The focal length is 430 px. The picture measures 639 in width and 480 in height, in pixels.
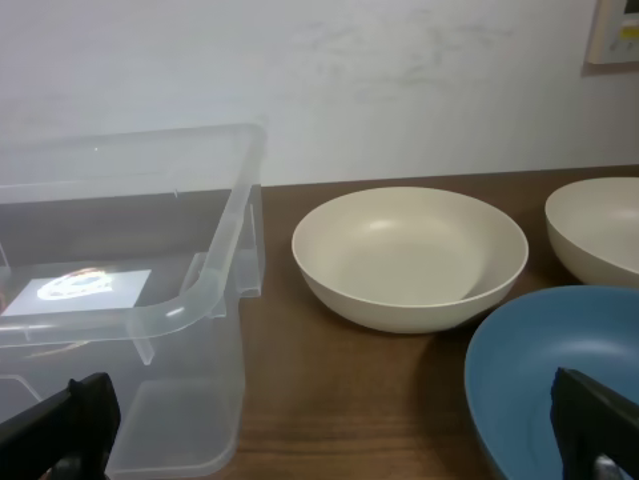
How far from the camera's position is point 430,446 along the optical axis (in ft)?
0.859

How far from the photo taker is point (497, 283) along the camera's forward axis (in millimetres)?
354

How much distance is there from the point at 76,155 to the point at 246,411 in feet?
0.951

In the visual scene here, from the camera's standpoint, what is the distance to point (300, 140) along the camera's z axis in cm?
58.9

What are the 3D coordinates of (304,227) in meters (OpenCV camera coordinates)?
(-0.014, -0.012, 0.409)

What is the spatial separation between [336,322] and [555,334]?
0.539 ft

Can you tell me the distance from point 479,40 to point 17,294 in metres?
0.585

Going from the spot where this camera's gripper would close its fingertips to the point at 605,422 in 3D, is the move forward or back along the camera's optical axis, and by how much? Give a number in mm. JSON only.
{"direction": "back", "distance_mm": 22}

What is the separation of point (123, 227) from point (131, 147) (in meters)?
0.089

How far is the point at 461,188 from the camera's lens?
1.875ft

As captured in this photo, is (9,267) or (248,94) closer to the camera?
(9,267)

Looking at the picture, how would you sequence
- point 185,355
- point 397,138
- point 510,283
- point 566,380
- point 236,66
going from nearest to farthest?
point 566,380
point 185,355
point 510,283
point 236,66
point 397,138

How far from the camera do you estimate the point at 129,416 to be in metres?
0.227

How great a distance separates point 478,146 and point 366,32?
21.3 centimetres

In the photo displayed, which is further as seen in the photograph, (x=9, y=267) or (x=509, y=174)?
(x=509, y=174)

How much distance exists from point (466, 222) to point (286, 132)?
0.275 m

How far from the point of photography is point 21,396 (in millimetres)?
215

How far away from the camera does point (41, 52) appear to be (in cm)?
53.7

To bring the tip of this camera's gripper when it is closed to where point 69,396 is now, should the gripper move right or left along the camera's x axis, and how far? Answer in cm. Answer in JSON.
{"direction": "left", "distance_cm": 4.9}

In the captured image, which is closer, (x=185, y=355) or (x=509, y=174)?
(x=185, y=355)

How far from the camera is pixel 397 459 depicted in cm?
25.6

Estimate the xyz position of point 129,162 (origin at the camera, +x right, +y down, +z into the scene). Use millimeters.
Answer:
(-180, -74, 410)

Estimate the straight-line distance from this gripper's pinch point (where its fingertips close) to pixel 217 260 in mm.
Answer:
144

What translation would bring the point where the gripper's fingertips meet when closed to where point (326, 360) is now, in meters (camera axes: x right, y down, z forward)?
(0.005, 0.056, 0.231)

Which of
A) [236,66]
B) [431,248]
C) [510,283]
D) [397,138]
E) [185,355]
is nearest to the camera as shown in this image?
[185,355]

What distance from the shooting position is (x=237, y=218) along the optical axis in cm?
26.7

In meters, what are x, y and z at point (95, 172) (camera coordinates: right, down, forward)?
(-0.216, -0.065, 0.416)
